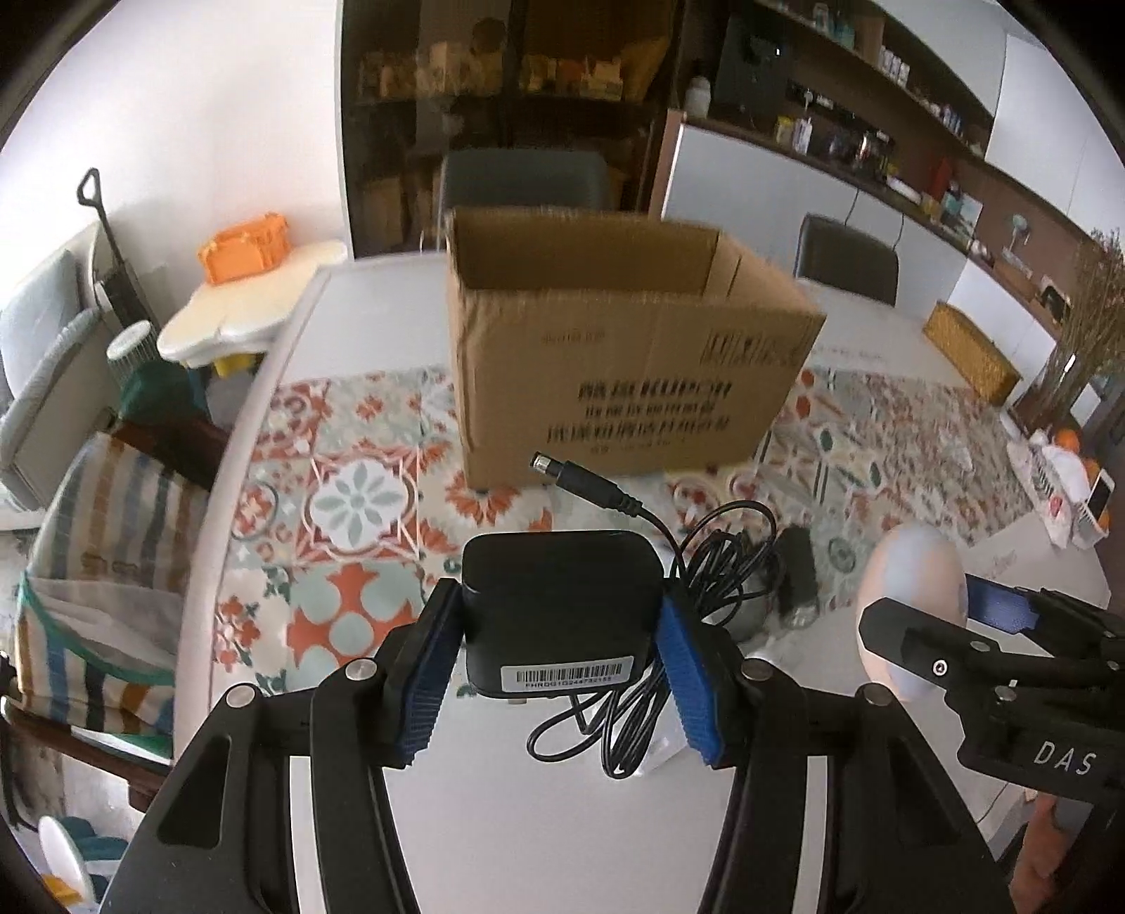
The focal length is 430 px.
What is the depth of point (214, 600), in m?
0.220
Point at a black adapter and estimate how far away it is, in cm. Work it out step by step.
Position in the image: (560, 610)
Edges: (464, 617), (659, 611)
Span in the image = √((659 − 464)² + (617 − 611)²) = 195 px
Real span ≈ 5.0 cm
Distance = focal length × real span / span in the image = 430 × 5.0 / 195 = 11.0 cm
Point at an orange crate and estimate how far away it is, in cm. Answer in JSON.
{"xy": [247, 249], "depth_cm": 94.8}
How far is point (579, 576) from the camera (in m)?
0.106
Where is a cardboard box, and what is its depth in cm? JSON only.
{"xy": [615, 344], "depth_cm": 22.6}
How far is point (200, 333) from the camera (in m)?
0.821
